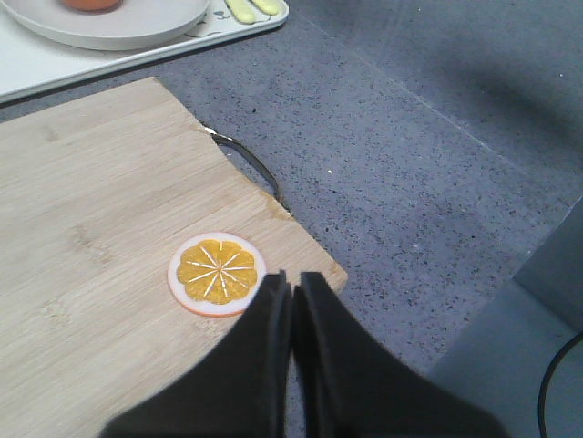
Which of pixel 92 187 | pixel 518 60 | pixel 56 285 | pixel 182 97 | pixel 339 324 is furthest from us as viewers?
pixel 518 60

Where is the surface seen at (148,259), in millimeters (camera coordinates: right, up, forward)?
(-87, -37, 272)

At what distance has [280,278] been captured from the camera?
0.119 meters

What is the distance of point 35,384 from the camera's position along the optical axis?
22.0 cm

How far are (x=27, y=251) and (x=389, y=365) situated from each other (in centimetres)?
25.4

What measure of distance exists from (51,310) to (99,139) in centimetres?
13.4

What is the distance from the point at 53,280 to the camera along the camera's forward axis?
25.5 centimetres

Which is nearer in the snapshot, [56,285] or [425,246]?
[56,285]

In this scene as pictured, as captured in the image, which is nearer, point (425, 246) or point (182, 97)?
point (425, 246)

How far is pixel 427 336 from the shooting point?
0.287 metres

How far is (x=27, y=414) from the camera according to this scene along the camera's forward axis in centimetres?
21.2

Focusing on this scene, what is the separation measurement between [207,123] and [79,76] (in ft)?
0.369

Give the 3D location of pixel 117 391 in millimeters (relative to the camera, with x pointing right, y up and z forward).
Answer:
(-87, -96, 224)

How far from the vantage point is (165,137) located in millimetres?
339

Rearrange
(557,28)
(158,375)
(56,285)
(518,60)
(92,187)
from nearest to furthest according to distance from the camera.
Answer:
(158,375) < (56,285) < (92,187) < (518,60) < (557,28)

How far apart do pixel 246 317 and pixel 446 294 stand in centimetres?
24.7

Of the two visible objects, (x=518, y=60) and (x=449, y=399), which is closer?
(x=449, y=399)

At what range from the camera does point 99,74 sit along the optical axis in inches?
15.31

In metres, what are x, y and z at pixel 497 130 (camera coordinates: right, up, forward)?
(0.201, 0.067, 0.440)

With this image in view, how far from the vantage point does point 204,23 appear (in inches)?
18.56

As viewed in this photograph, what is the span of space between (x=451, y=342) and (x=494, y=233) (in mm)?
108

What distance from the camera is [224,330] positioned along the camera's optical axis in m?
0.250

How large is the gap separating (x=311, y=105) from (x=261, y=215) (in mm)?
155
